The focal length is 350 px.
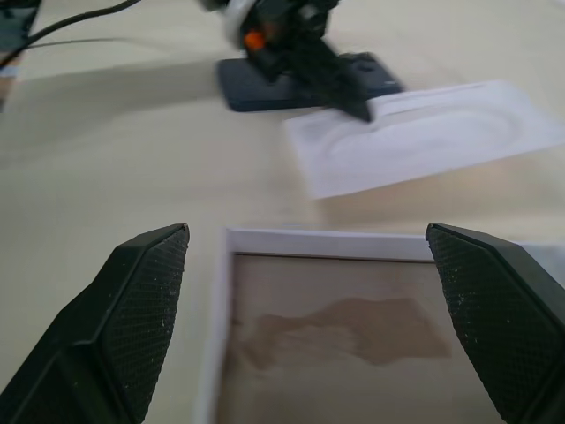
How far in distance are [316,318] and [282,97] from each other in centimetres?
17.4

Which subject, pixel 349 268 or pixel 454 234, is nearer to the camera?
pixel 454 234

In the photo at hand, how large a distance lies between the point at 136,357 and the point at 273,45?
23.2cm

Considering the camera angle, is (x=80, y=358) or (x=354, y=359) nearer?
(x=80, y=358)

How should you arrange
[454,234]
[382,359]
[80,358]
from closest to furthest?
[80,358] → [454,234] → [382,359]

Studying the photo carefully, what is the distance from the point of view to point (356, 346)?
164mm

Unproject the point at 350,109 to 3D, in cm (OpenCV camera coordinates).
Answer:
(5.1, -7.3, 24.8)

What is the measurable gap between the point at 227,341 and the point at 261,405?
3.1 centimetres

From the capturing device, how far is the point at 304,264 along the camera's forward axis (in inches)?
7.48

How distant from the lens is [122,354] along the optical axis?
0.060m

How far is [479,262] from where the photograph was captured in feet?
0.247

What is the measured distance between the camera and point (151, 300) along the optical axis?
0.236 ft

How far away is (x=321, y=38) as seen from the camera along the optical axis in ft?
0.820

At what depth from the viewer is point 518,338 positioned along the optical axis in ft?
0.205

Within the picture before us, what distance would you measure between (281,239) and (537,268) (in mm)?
126

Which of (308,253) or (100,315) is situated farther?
(308,253)

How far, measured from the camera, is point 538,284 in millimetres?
64

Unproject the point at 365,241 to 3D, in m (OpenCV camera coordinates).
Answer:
(0.046, 0.016, 0.183)

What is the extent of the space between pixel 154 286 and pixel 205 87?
0.275 metres

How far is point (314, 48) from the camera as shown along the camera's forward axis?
9.74 inches

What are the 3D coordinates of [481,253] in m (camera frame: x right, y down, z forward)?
(0.044, 0.009, 0.075)

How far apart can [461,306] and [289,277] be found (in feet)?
0.362

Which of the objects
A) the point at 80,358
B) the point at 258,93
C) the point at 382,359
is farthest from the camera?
the point at 258,93
